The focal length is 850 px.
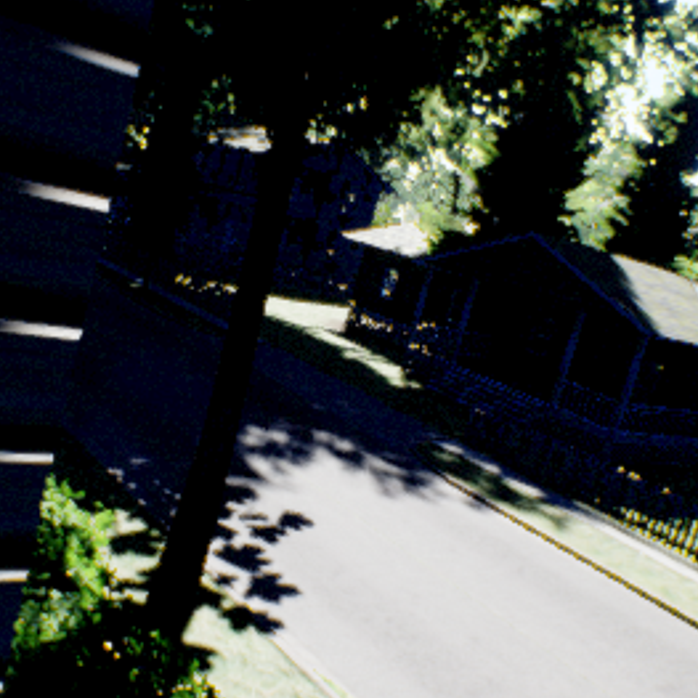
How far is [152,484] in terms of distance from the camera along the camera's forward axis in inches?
603

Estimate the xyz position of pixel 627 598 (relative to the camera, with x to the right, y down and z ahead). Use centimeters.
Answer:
(523, 473, 1647)

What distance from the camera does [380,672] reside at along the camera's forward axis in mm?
11110

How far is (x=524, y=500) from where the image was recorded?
20770 mm

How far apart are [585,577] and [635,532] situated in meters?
4.37

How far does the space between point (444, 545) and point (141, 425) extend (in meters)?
7.02

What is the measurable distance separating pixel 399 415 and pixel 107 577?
19.8 meters

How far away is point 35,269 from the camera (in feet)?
3.28

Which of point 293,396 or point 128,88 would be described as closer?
point 128,88

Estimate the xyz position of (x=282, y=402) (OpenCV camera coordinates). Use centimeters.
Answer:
(-196, 152, 2414)

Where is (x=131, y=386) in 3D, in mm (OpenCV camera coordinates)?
(-5621, 952, 21418)

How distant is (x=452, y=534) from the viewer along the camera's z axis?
676 inches

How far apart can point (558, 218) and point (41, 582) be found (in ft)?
129

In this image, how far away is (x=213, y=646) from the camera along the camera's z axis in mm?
10337

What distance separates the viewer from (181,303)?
1435 inches

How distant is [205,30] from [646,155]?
85.4ft

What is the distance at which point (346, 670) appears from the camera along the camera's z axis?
430 inches

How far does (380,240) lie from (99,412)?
27.6 metres

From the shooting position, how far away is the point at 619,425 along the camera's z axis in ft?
92.3
